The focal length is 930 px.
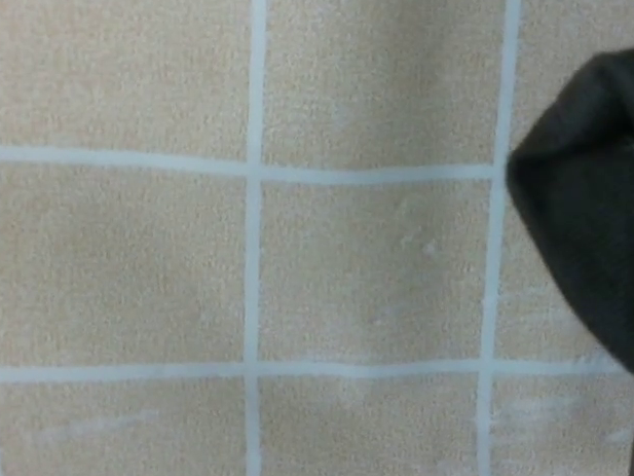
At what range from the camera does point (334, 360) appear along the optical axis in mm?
183

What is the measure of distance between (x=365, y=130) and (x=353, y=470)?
0.088m

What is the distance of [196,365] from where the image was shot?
0.182m

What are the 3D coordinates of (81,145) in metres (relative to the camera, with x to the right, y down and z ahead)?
(-0.043, -0.017, 0.172)

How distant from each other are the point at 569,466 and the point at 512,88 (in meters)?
0.080

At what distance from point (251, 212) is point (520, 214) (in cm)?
5.0

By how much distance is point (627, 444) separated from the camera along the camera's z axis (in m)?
0.189

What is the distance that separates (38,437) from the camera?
0.608 feet

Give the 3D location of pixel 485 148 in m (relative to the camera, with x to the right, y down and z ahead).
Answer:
(0.032, -0.017, 0.174)

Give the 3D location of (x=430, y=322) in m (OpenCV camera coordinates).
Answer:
(0.022, 0.017, 0.183)

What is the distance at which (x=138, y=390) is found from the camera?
0.183 metres

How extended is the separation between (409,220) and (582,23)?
0.048 meters

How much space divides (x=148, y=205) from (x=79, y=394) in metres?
0.040

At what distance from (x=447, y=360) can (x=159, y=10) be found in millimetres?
86

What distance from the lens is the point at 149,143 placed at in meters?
0.172

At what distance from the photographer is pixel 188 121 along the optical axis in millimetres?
171

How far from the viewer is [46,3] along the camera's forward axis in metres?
0.165

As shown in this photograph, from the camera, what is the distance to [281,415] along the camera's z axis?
0.610 feet
